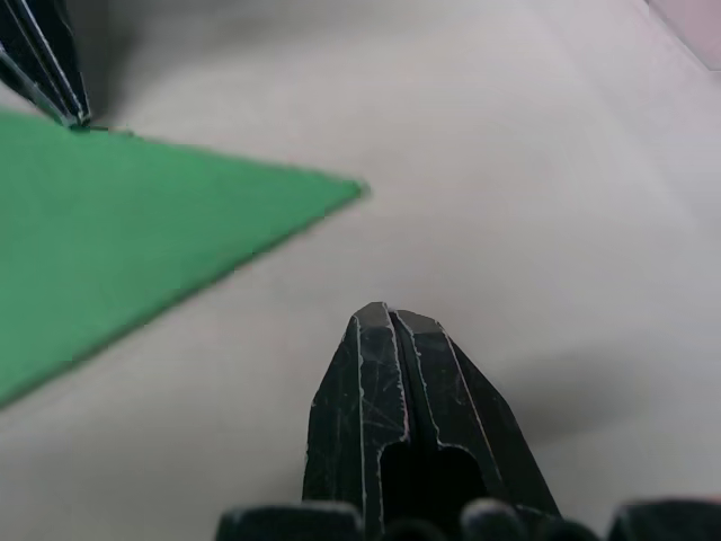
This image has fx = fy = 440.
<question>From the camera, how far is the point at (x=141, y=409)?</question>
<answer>90 millimeters</answer>
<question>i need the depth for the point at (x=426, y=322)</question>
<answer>81 millimeters</answer>
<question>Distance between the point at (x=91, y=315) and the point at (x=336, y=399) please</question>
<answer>63 millimeters</answer>
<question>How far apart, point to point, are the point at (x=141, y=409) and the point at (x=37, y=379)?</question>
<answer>22 millimeters</answer>
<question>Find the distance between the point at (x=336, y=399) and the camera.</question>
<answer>66 millimeters</answer>
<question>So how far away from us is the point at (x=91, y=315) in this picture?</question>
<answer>96 millimeters</answer>
